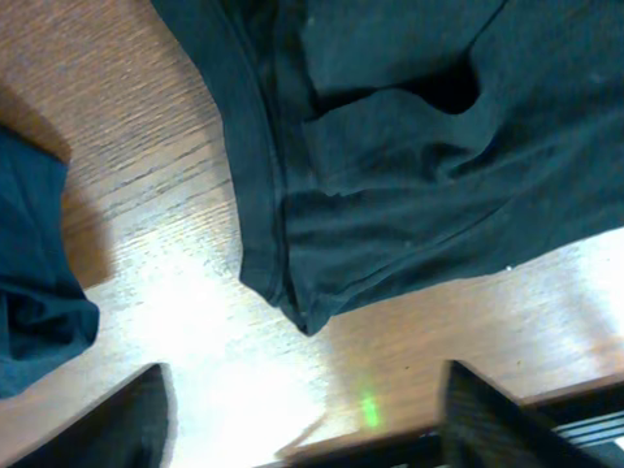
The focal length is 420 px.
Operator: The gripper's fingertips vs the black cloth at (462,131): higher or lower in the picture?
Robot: Lower.
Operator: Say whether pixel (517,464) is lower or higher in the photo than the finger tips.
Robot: Lower.
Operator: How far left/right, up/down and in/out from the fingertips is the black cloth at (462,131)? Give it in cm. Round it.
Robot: Right by 6 centimetres / up by 4 centimetres / forward by 10 centimetres.
